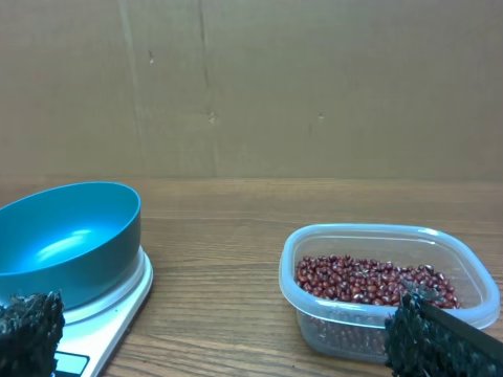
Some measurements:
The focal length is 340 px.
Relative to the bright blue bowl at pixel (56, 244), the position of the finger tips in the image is lower.
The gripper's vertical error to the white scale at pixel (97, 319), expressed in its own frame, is 17 cm down.
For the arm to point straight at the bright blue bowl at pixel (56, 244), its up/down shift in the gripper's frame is 15 cm down.
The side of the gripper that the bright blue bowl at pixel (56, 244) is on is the left.
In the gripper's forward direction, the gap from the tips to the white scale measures 16 cm.
